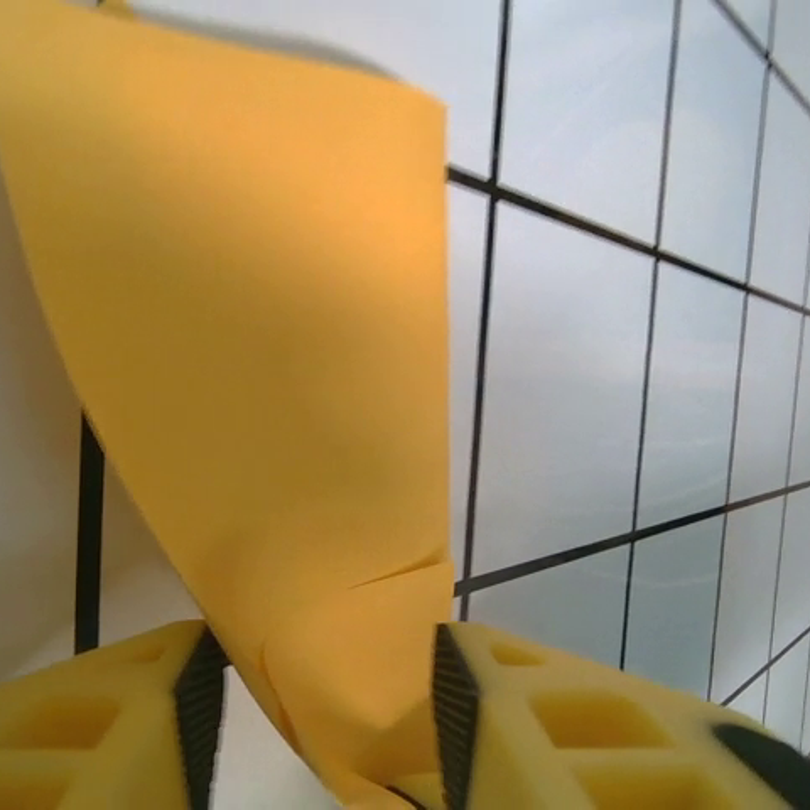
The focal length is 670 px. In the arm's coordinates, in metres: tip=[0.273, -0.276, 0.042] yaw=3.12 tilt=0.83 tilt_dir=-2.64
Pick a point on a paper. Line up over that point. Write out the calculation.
Paper: pixel (226, 206)
Spot straight below the gripper: (203, 593)
Error right in the picture ~ 0.004 m
Error up in the picture ~ 0.066 m
Picture right, in the arm's axes = (cos(yaw), sin(yaw)) = (cos(3.12), sin(3.12)) = (-1.000, 0.022)
Picture up, in the arm's axes = (-sin(yaw), cos(yaw)) = (-0.022, -1.000)
Move = error right * picture right + error up * picture up = 0.004 * (-1.000, 0.022) + 0.066 * (-0.022, -1.000) = (-0.005, -0.066) m
Target = tip + move = (0.273, -0.276) + (-0.005, -0.066) = (0.268, -0.342) m
Length of the move = sqrt((-0.005)**2 + (-0.066)**2) = 0.066 m
Lined up to begin with (within 0.02 m)? 0.066 >= 0.02, so no
